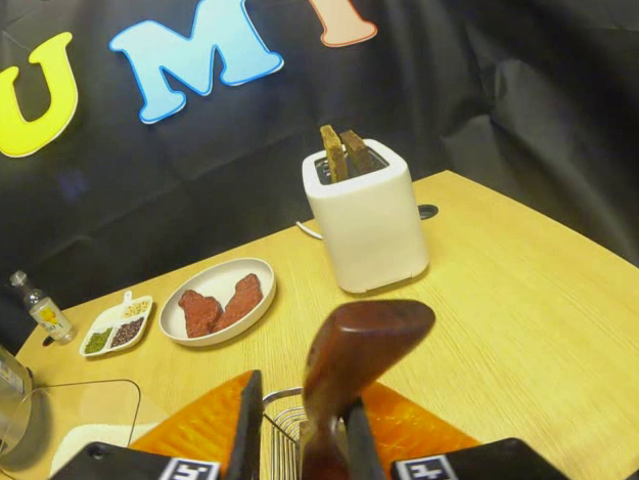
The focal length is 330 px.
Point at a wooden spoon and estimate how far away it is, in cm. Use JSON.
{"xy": [357, 349], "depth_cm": 8.5}
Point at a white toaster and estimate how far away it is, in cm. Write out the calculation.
Position in the image: (367, 216)
Edge pixels: (320, 228), (414, 200)
Apparent span = sqrt((414 - 320)**2 + (228 - 200)**2) = 98 px
Physical span ~ 10.9 cm
Depth = focal length * physical span / apparent span = 330 * 10.9 / 98 = 36.7 cm
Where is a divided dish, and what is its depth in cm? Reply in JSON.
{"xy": [117, 329], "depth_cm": 51.7}
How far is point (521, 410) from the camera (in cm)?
17.9
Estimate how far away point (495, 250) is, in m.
0.369
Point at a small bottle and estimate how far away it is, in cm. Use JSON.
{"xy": [45, 313], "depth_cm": 51.9}
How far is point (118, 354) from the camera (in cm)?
46.3
